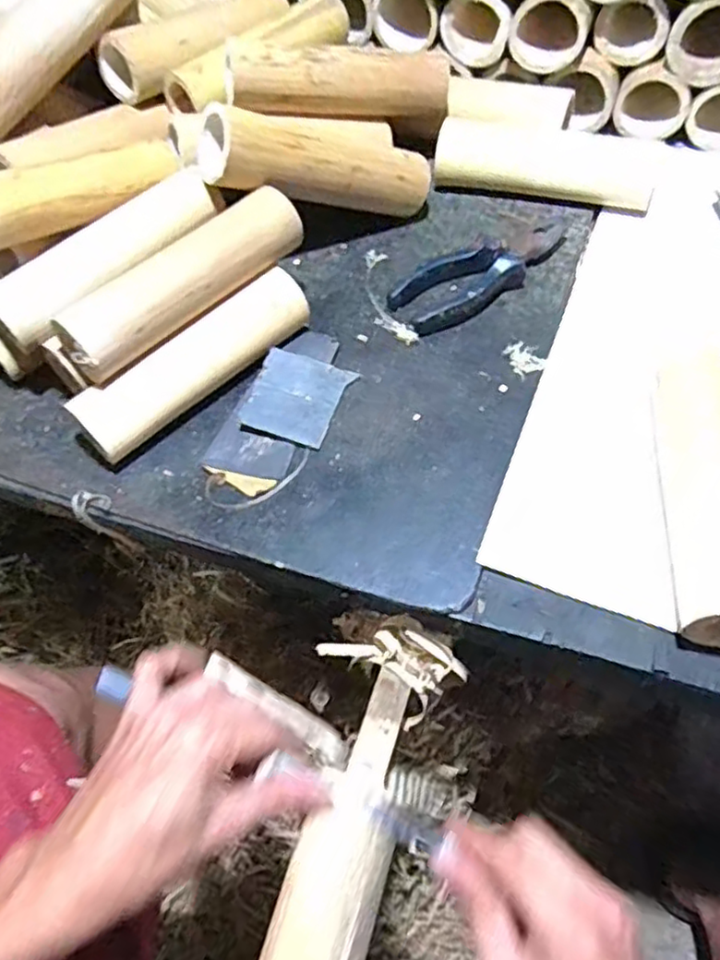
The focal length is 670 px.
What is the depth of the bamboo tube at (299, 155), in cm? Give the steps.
Edge pixels: (197, 143), (431, 183)
True size across the view ≈ 18.0 cm
Size in pixels = √((431 − 197)² + (183 − 143)²) = 237 px
Distance from the camera = focal length × true size / size in pixels = 670 × 18.0 / 237 = 50.9 cm
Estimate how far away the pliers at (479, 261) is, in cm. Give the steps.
Edge pixels: (391, 311), (564, 225)
True size across the view ≈ 15.0 cm
Size in pixels = √((564 − 391)² + (311 − 225)²) = 193 px
Distance from the camera = focal length × true size / size in pixels = 670 × 15.0 / 193 = 52.1 cm
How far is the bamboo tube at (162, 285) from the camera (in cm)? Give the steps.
Edge pixels: (68, 359), (291, 202)
True size across the view ≈ 18.5 cm
Size in pixels = √((291 − 68)² + (359 − 202)²) = 273 px
Distance from the camera = focal length × true size / size in pixels = 670 × 18.5 / 273 = 45.4 cm
